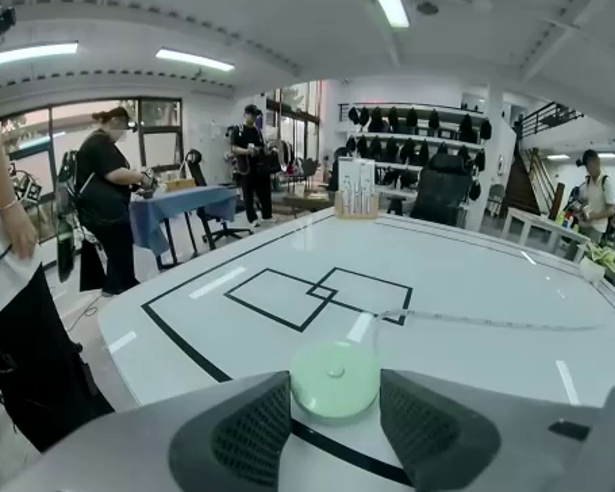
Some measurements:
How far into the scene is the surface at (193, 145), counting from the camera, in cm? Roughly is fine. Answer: 392 centimetres.
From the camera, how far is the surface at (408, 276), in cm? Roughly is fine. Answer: 23 centimetres.
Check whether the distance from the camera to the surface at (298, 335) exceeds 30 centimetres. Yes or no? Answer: No.
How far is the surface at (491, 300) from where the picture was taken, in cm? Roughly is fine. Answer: 17 centimetres.
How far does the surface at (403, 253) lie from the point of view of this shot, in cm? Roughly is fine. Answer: 29 centimetres.
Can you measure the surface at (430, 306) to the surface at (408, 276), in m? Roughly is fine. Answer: 0.06 metres.
